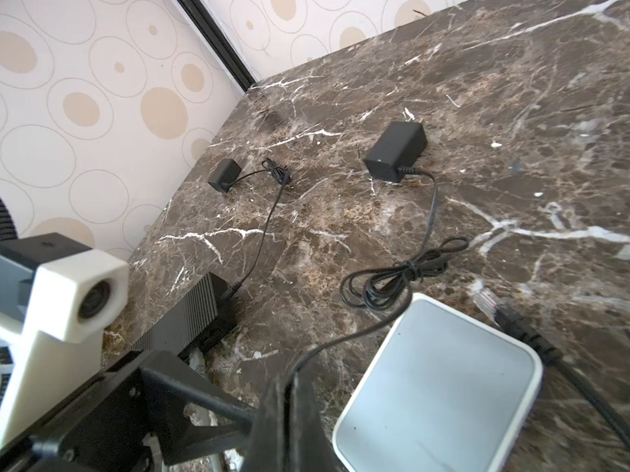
3D dist the black ribbed box located at (188, 318) to point (264, 397)	0.24m
the loose network plug located at (488, 302) depth (from camera)	0.18m
point (264, 397) distance from viewpoint	0.08m
further back: point (102, 184) or the black ribbed box located at (188, 318)	Point (102, 184)
